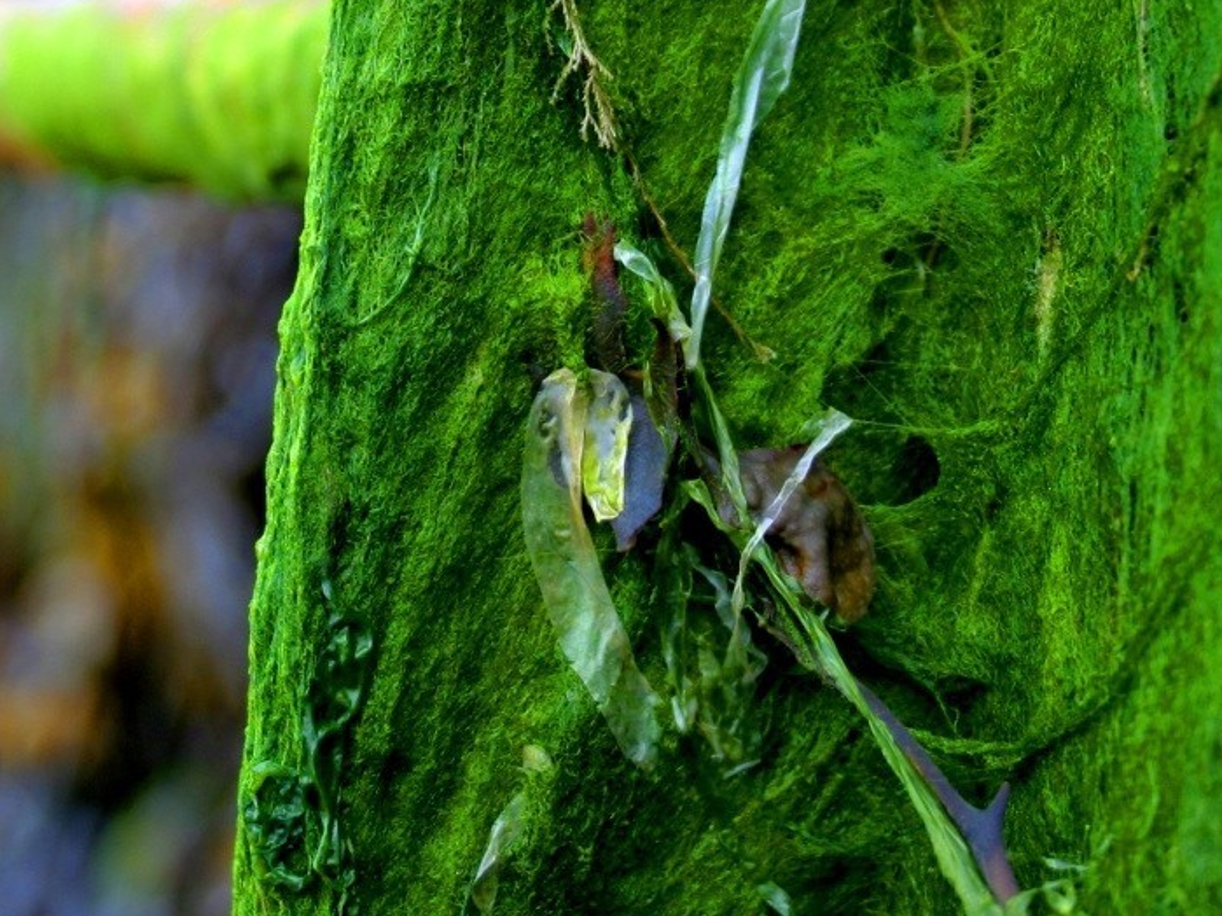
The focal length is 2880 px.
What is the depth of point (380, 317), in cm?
25.7
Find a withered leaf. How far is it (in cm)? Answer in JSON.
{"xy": [813, 530], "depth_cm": 25.5}
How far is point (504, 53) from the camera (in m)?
0.255
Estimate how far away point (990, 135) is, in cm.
25.5
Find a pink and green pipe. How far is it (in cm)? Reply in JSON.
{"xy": [28, 69], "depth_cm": 37.3}
